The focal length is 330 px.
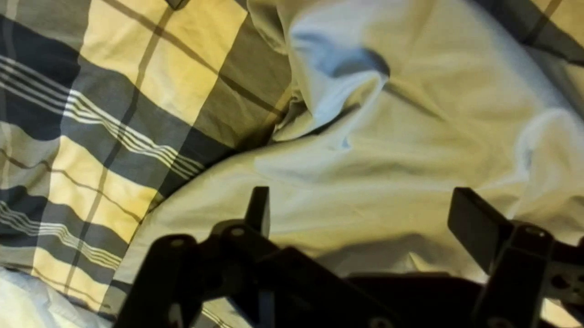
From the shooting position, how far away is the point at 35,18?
0.386 m

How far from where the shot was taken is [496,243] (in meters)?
0.124

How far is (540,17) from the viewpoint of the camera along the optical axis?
0.978 ft

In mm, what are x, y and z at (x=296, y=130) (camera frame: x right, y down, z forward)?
(2, -37, 352)

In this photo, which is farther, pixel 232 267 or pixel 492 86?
pixel 492 86

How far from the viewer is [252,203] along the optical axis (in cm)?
13.8

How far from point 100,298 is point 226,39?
58.6 centimetres

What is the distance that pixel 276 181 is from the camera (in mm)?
423

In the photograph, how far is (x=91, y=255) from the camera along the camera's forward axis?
1.978 feet

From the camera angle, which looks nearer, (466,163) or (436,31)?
(436,31)

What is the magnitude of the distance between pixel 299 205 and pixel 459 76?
23.7cm

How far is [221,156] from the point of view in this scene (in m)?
0.418

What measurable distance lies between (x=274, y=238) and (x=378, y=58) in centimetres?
27.8

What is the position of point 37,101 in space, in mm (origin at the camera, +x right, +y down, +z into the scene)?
(-334, -84, 436)

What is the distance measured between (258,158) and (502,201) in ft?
0.918

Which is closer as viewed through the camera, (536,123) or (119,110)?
(536,123)

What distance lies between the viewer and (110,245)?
22.52 inches

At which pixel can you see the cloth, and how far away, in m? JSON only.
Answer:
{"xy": [388, 150], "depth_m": 0.383}
